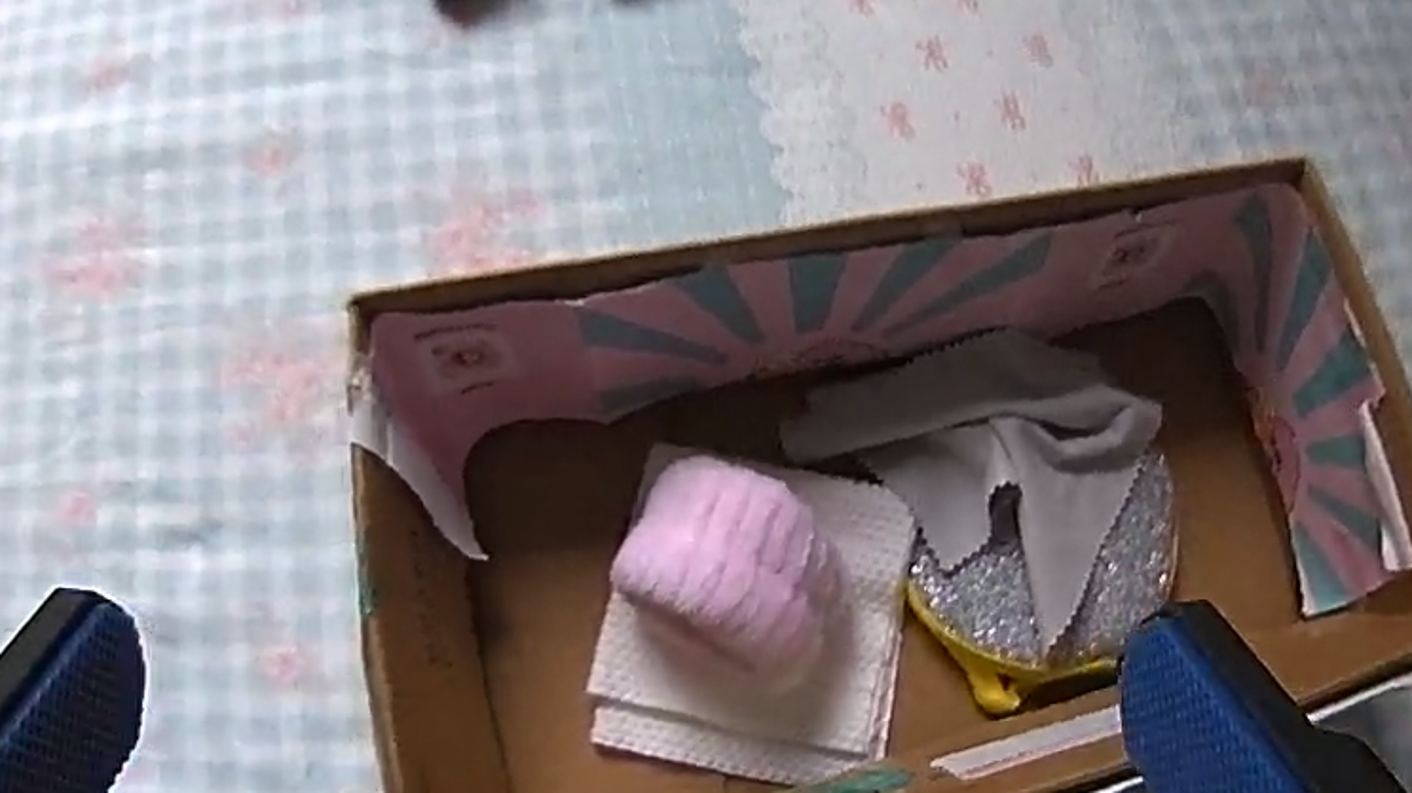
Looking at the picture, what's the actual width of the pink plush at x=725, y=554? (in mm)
66 mm
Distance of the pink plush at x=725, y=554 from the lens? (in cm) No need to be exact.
34 cm
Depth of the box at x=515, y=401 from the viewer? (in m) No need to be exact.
0.40 m
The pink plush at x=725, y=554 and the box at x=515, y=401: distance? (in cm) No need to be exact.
10 cm
